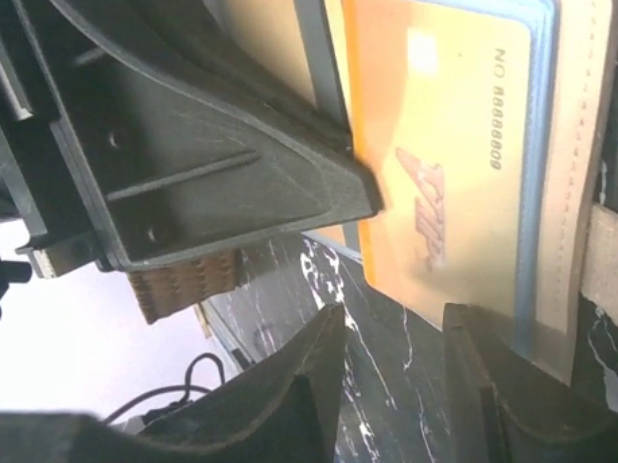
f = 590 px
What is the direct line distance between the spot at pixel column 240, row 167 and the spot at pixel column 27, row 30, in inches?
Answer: 2.7 in
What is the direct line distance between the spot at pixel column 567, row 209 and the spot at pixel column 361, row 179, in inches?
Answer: 2.3 in
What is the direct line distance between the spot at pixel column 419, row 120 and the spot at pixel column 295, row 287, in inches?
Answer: 8.8 in
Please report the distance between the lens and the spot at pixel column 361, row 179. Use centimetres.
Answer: 15.2 cm
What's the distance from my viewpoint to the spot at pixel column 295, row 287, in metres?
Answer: 0.343 m
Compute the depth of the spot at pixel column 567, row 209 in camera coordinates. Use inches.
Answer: 4.1 in
